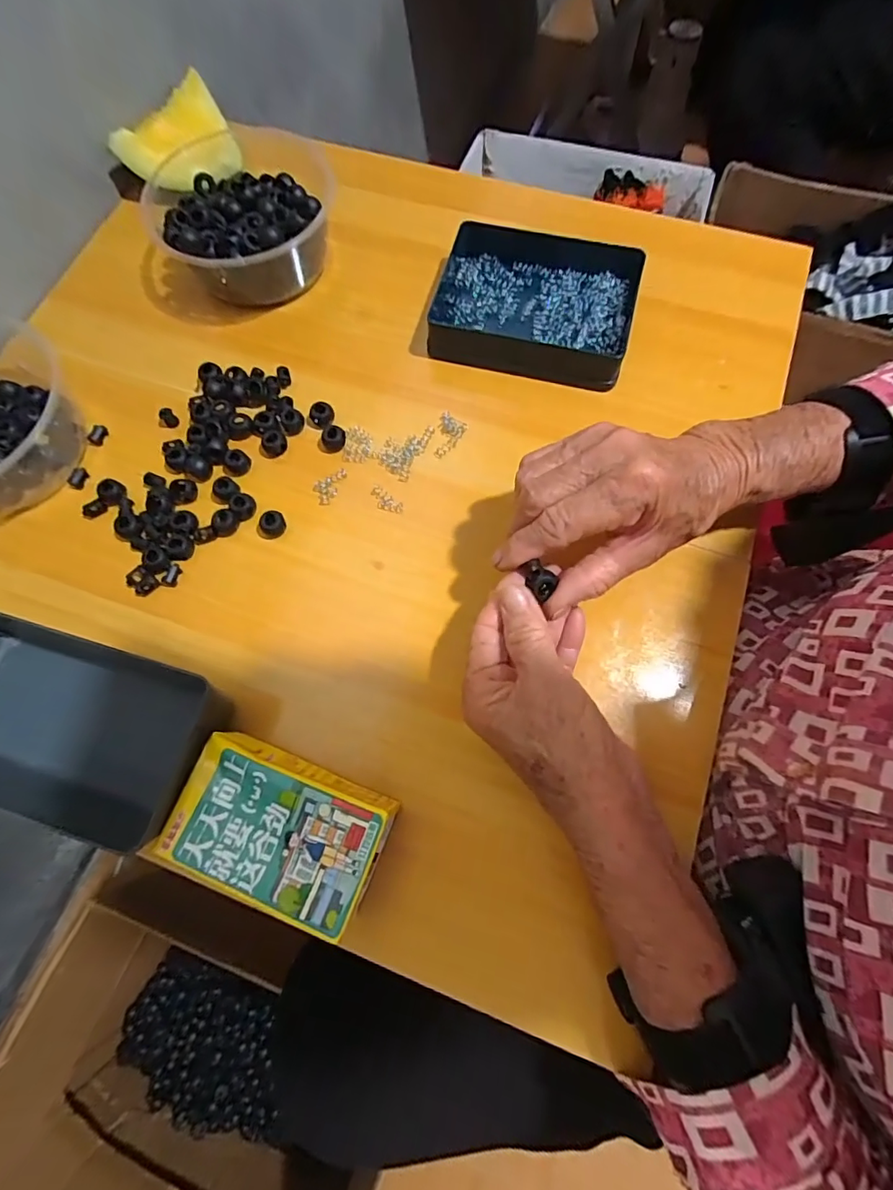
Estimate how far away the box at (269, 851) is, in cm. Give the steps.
Edge pixels: (183, 788), (372, 875)
Physical span ~ 11.3 cm
Span in the image = sqrt((372 - 183)**2 + (875 - 788)**2) = 208 px
Focal length ~ 490 px
Depth = focal length * physical span / span in the image = 490 * 11.3 / 208 = 26.6 cm
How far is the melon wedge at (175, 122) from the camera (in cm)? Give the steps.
Edge pixels: (119, 163), (208, 89)
Physical span ~ 10.1 cm
Span in the image = sqrt((208 - 119)**2 + (163 - 89)**2) = 116 px
Depth = focal length * physical span / span in the image = 490 * 10.1 / 116 = 42.7 cm
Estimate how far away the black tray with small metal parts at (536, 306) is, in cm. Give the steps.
Edge pixels: (438, 284), (632, 324)
Physical span ~ 15.2 cm
Span in the image = sqrt((632 - 438)**2 + (324 - 284)**2) = 198 px
Depth = focal length * physical span / span in the image = 490 * 15.2 / 198 = 37.6 cm
